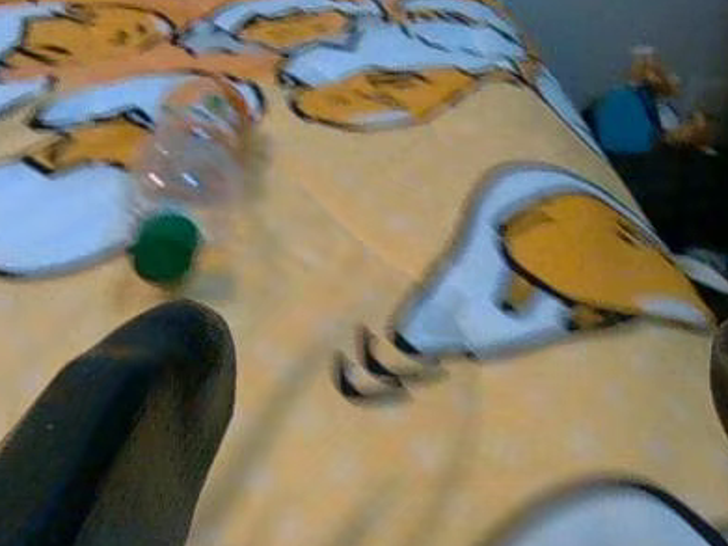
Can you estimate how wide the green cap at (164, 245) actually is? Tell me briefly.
2.3 centimeters or so.
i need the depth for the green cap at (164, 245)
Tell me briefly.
Maybe 28.9 centimeters.
